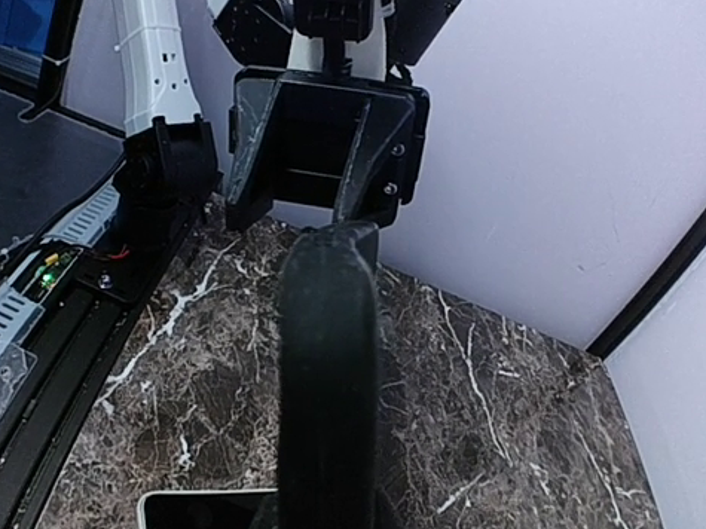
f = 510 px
What distance separates the surface at (506, 104) from the camera?
1. 64.1 centimeters
2. 105.6 centimeters
1
depth from camera for the surface at (671, 176)
1. 68.6 centimeters
2. 143.5 centimeters
1
Camera distance of the surface at (183, 121)?
1. 44.2 centimeters
2. 88.7 centimeters
3. 22.1 centimeters
1
Depth estimate for the surface at (159, 278), please.
1. 50.3 centimeters
2. 110.1 centimeters
1
The surface at (5, 406): less than 10 centimeters from camera?
1. No
2. Yes
1
